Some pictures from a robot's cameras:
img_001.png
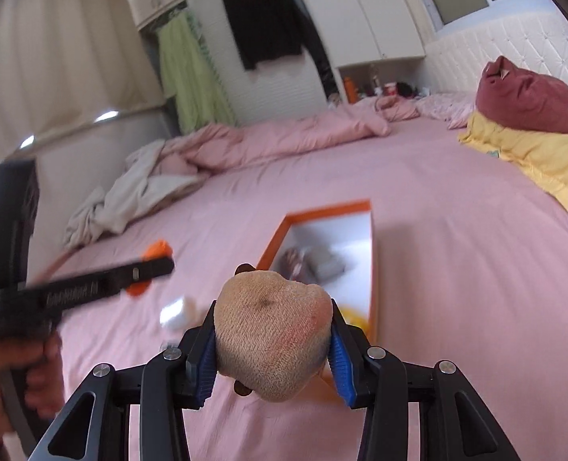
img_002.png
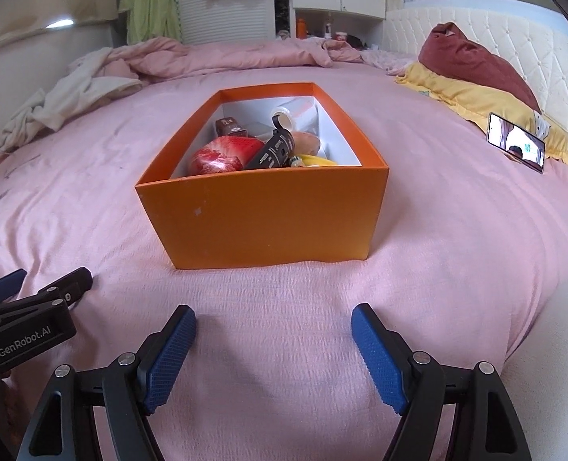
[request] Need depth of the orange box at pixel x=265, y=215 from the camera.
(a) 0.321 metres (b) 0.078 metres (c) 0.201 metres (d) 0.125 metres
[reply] d
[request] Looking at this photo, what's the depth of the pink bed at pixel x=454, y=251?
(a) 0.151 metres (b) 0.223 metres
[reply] a
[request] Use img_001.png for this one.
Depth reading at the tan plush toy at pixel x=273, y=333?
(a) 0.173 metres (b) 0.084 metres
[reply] b
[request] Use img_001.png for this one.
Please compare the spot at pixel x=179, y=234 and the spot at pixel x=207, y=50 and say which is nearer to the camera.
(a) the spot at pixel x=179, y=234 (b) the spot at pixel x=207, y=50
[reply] a
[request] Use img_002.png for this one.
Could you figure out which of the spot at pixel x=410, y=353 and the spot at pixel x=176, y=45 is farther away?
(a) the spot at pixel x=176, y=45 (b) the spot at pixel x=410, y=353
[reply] a
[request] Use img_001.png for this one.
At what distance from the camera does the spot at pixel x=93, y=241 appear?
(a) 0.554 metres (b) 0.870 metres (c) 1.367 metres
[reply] b
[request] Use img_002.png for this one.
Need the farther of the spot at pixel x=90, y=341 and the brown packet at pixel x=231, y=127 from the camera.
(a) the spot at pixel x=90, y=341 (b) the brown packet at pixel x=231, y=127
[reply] b
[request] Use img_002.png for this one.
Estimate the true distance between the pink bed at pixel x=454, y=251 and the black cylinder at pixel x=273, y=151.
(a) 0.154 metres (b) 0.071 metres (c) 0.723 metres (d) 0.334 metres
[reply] a
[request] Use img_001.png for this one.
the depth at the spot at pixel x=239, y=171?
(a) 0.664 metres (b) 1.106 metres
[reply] b
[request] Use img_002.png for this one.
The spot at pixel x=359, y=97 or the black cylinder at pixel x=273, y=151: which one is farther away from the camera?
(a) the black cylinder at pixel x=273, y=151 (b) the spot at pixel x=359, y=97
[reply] b
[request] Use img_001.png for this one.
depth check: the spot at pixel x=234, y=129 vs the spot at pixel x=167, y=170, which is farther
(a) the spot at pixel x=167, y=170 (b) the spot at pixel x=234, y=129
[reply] b
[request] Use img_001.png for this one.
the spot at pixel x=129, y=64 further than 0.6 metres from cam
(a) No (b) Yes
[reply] b
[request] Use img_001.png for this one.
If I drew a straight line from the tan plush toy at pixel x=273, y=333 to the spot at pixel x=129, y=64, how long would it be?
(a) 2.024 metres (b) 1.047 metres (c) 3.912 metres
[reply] a
